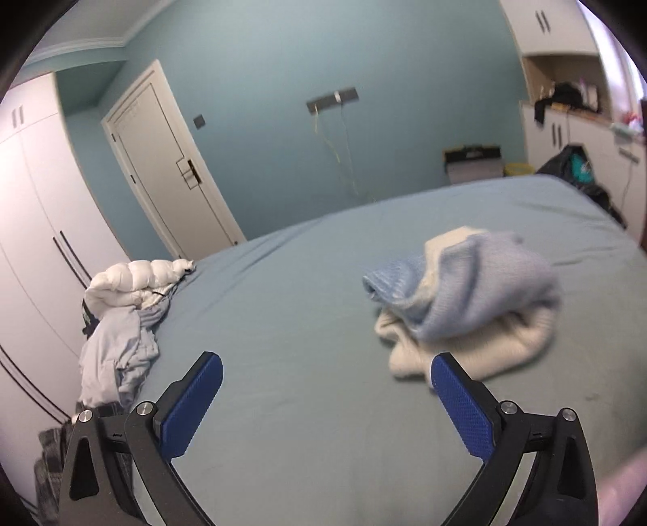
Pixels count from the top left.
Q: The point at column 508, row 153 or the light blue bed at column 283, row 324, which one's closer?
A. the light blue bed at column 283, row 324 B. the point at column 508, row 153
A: A
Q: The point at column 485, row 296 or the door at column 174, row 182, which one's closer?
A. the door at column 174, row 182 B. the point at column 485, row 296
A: B
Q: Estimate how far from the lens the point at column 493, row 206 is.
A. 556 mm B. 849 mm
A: A
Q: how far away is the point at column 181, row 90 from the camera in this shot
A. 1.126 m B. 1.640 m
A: A
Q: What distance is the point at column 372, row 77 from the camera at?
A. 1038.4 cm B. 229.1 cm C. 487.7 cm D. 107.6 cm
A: D
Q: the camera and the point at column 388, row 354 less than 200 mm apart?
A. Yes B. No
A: B
